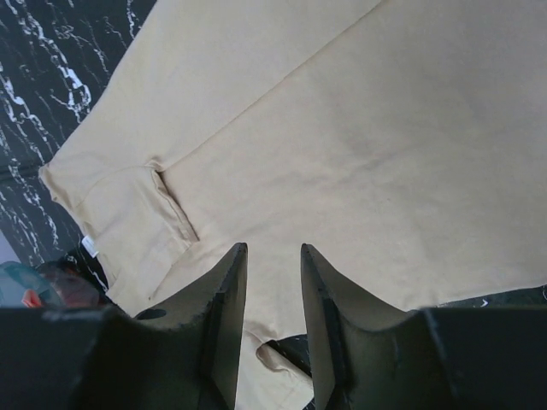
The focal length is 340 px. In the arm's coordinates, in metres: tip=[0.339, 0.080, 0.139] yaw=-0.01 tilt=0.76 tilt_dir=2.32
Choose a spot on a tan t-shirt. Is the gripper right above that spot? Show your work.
Tan t-shirt: pixel (369, 131)
Going straight down, the gripper lands at: (368, 184)
Error right in the image ≈ -0.002 m
Error up in the image ≈ 0.039 m
Image right, in the arm's axes = (cos(yaw), sin(yaw)) = (cos(-0.01), sin(-0.01)) = (1.000, -0.010)
Image up, in the arm's axes = (-sin(yaw), cos(yaw)) = (0.010, 1.000)
Move = error right × image right + error up × image up = -0.002 × (1.000, -0.010) + 0.039 × (0.010, 1.000) = (-0.002, 0.039) m
Goal = tip + move = (0.339, 0.080) + (-0.002, 0.039) = (0.337, 0.119) m
Length of the move = √((-0.002)² + 0.039²) = 0.039 m
Lined up (within 0.02 m)? 0.039 ≥ 0.02, so no
